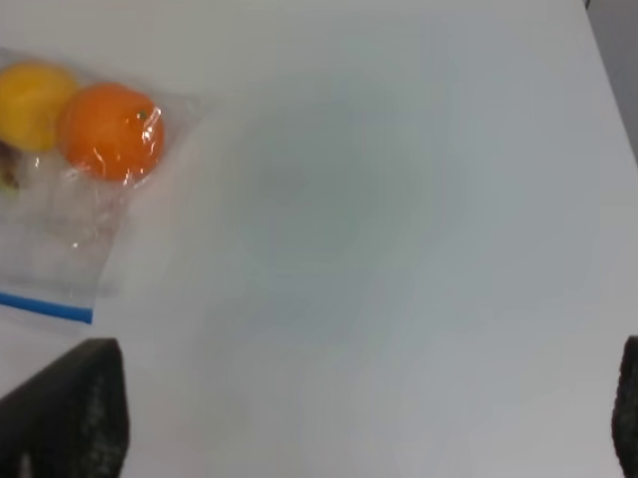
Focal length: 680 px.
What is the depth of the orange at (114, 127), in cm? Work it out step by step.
True size ≈ 7.0 cm
Opposite edges: (95, 175), (130, 89)
Apparent size = √((130 - 95)² + (175 - 89)²) = 93 px
Distance = focal length × true size / apparent size = 680 × 7.0 / 93 = 51.2 cm
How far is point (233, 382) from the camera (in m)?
0.453
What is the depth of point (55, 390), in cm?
9.7
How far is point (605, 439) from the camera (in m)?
0.430
